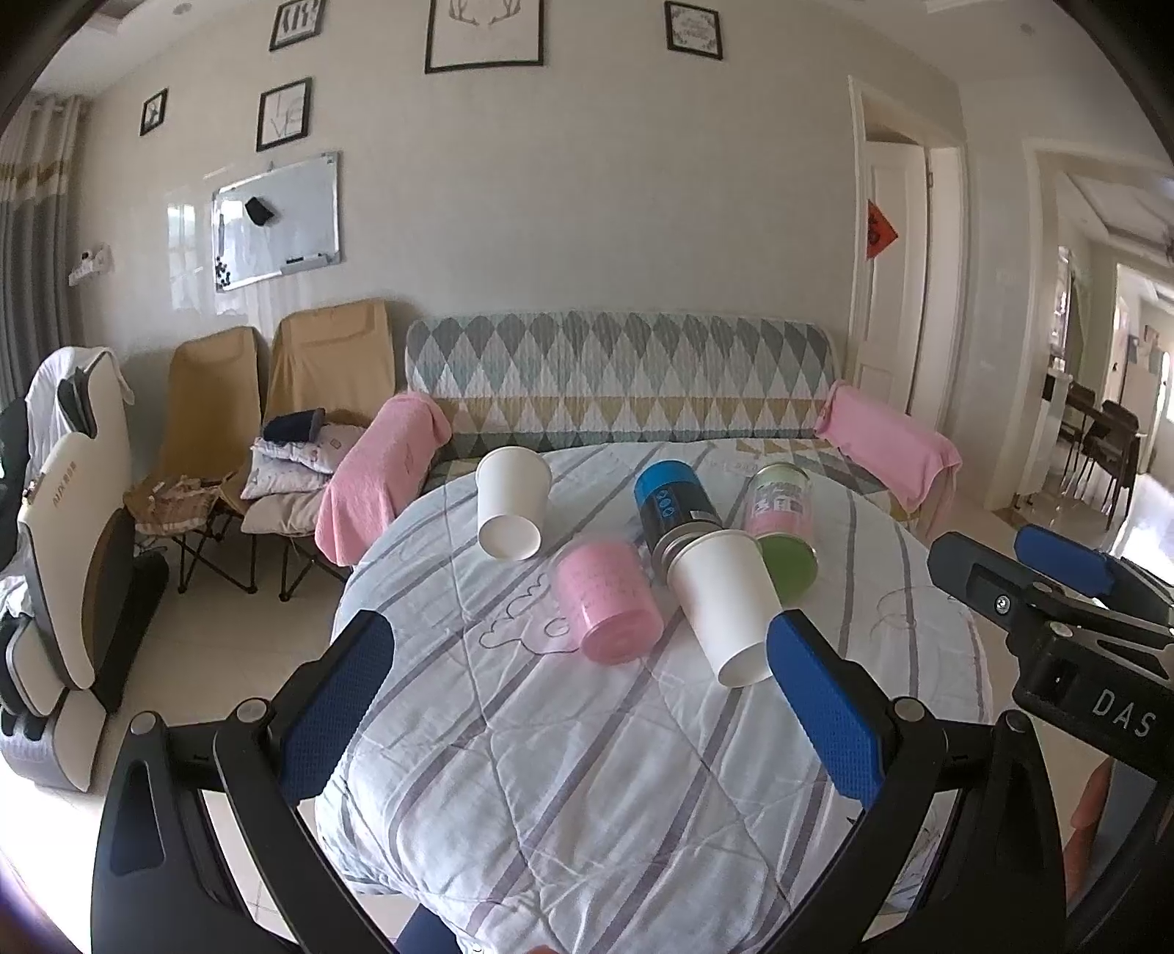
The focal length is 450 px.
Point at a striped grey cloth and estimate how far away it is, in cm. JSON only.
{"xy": [540, 793], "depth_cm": 19.0}
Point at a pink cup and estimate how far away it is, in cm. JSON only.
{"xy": [609, 607], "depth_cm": 25.5}
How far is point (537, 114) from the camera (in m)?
1.168
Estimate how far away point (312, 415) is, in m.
1.237
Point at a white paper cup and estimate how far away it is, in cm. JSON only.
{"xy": [719, 577], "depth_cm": 26.7}
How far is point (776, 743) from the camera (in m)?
0.208
